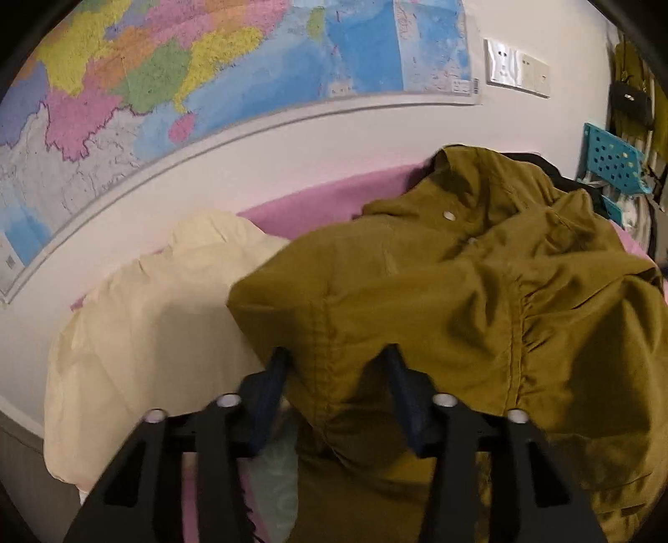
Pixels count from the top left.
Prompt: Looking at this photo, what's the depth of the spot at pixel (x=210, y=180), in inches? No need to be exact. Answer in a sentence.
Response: Measured from the camera, the spot at pixel (x=210, y=180) is 11in away.

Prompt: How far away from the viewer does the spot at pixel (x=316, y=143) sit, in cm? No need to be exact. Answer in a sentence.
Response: The spot at pixel (x=316, y=143) lies at roughly 29cm from the camera.

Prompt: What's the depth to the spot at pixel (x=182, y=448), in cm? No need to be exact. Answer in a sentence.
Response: The distance between the lens and the spot at pixel (x=182, y=448) is 6cm.

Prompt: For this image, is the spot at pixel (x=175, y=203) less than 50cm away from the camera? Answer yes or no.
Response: Yes

